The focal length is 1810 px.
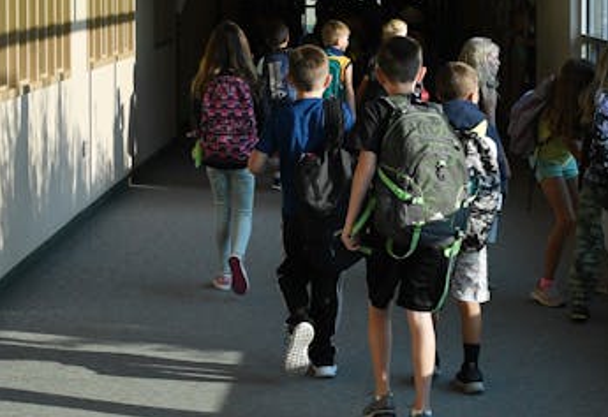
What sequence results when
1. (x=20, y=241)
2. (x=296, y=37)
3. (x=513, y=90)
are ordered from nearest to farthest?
(x=20, y=241)
(x=513, y=90)
(x=296, y=37)

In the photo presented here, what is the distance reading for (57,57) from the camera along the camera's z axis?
11565mm

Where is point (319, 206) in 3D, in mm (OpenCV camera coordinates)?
(62, -7, 7114)

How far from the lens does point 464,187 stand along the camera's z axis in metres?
6.28

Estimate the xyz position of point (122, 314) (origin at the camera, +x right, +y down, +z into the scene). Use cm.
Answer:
(-90, 53, 909)

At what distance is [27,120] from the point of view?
10.4 m

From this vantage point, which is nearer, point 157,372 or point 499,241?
point 157,372

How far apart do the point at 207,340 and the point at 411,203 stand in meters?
2.45

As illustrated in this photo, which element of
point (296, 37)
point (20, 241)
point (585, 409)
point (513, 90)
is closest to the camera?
point (585, 409)

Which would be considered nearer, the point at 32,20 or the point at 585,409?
the point at 585,409

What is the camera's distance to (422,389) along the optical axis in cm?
642

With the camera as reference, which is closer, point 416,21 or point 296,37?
point 416,21

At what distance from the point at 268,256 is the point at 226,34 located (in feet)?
6.26

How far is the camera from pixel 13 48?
10027mm

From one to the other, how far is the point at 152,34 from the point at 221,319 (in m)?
8.03

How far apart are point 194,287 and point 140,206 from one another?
374 cm

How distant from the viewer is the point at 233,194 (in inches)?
374

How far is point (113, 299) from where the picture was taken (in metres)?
9.49

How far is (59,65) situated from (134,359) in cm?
408

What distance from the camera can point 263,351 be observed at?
8.12m

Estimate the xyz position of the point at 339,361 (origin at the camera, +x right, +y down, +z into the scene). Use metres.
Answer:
(0.15, 0.66, 7.85)

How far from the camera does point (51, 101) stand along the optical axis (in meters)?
11.3

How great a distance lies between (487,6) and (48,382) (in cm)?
1718
